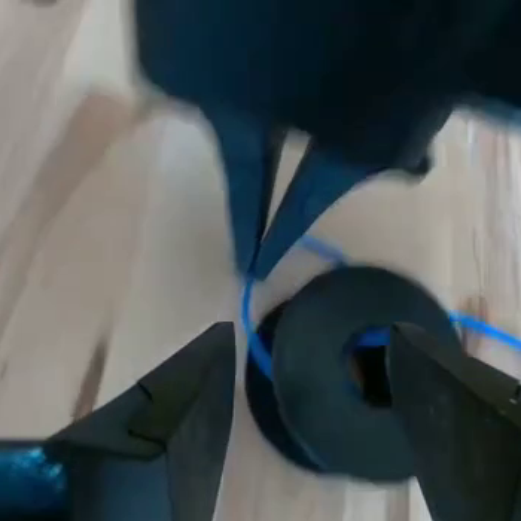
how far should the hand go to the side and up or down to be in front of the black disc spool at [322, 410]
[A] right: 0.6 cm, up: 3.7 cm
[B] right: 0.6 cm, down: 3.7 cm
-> [B] right: 0.6 cm, down: 3.7 cm
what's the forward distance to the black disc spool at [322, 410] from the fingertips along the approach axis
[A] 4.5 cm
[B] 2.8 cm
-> [B] 2.8 cm
